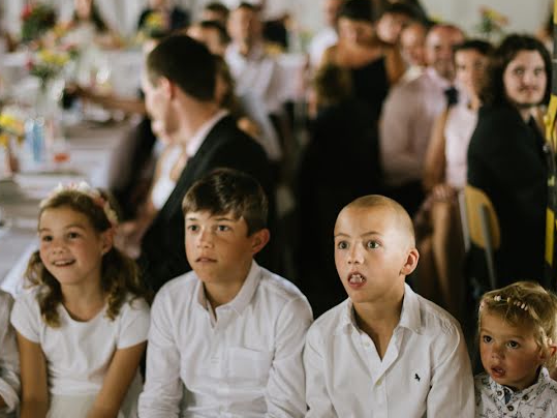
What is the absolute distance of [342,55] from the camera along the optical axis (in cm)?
526

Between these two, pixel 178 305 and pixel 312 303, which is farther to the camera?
pixel 312 303

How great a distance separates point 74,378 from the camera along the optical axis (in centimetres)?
244

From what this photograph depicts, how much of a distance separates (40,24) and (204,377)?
6197 millimetres

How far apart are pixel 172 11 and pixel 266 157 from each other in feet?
24.6

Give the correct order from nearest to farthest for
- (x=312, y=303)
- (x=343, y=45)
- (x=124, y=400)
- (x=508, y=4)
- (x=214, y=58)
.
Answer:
1. (x=124, y=400)
2. (x=214, y=58)
3. (x=312, y=303)
4. (x=343, y=45)
5. (x=508, y=4)

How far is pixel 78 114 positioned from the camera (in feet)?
18.5

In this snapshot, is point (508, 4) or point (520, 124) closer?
point (520, 124)

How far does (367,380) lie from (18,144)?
103 inches

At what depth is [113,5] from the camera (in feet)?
39.2

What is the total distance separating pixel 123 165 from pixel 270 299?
9.71ft

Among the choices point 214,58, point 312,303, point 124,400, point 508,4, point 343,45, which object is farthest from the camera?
point 508,4

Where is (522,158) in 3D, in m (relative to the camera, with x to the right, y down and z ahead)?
(0.79, -0.16, 3.33)

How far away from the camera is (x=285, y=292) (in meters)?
2.31

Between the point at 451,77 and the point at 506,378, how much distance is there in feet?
10.3

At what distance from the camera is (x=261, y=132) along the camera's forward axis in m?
4.74

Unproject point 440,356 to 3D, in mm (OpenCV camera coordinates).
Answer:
(330, 300, 2081)

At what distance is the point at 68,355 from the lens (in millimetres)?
2428

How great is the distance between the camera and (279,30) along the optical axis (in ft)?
29.7

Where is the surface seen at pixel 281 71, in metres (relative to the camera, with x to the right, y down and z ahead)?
(0.02, -0.94, 6.97)

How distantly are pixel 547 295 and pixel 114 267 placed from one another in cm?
104

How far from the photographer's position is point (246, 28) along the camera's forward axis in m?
6.38

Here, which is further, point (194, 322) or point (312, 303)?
point (312, 303)
